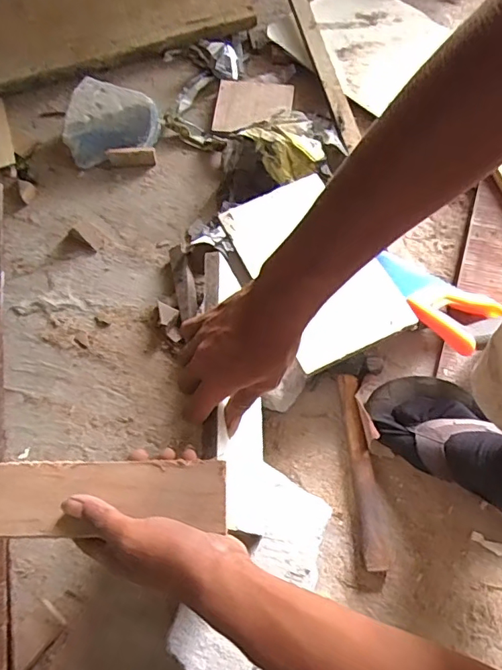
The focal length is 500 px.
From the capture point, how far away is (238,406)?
1.394 ft

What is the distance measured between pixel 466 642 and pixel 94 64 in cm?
99.3

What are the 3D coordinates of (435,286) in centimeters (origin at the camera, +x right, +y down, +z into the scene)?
(23.6, -6.1, 63.9)

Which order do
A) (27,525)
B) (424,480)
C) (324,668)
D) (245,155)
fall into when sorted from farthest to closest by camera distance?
(245,155) → (424,480) → (27,525) → (324,668)

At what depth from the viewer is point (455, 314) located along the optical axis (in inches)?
25.48

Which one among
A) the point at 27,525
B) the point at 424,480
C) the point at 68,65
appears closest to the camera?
the point at 27,525

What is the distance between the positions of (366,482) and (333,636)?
31.1cm

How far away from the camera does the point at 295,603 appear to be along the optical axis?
0.31 m

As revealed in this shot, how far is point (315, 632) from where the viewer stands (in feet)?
0.95

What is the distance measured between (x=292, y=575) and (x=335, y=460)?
0.15 m

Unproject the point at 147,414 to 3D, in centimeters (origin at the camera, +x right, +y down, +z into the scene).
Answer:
(-13.1, 10.1, 63.5)

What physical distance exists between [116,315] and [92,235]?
0.14 meters

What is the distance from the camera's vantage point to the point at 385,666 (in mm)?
268

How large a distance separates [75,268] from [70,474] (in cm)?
42.3

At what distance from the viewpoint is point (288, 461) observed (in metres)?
0.60

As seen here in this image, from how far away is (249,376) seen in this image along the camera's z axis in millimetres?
394

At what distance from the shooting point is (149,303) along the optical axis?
27.45 inches

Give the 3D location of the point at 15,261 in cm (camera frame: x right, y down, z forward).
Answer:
(-34.9, -10.9, 74.0)

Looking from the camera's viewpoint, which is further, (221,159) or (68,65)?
(68,65)

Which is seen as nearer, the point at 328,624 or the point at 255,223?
the point at 328,624

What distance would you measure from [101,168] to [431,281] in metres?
0.54

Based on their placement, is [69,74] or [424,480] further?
[69,74]

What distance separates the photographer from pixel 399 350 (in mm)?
657
